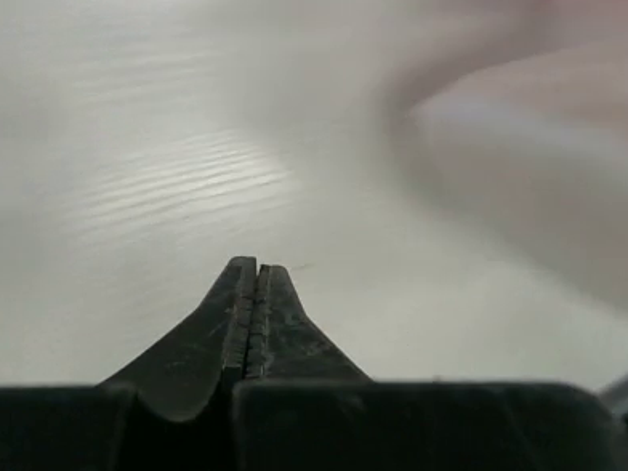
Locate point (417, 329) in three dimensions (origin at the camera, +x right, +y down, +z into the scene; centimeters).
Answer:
(5.2, 4.7, 32.3)

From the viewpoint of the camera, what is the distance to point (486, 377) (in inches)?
14.76

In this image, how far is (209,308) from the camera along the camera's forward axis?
0.358 feet

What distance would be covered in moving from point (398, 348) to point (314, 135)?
0.416ft

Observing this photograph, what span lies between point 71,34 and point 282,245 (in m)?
0.115

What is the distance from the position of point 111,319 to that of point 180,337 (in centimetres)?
13.8

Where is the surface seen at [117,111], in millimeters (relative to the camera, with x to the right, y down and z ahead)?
(-64, -40, 200)

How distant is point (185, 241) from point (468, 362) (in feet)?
0.653

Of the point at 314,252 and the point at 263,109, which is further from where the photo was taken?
the point at 314,252

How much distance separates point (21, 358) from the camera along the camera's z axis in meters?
0.207

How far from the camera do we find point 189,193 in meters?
0.225

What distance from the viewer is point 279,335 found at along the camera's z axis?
0.316 feet

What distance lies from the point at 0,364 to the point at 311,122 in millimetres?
141

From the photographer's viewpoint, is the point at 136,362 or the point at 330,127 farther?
the point at 330,127

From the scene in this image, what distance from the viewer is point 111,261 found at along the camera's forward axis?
21.5 cm

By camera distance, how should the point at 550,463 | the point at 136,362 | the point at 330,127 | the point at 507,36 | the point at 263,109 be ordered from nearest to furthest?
the point at 550,463 → the point at 136,362 → the point at 263,109 → the point at 330,127 → the point at 507,36

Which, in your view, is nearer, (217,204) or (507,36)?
(217,204)

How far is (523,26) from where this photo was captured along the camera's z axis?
0.299m

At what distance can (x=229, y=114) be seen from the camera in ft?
0.734

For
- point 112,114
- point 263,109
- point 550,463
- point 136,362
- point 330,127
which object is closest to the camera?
point 550,463

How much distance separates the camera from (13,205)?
19.0cm

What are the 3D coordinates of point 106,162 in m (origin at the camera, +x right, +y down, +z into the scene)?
(-0.069, -0.024, 0.203)

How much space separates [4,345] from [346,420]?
200 millimetres
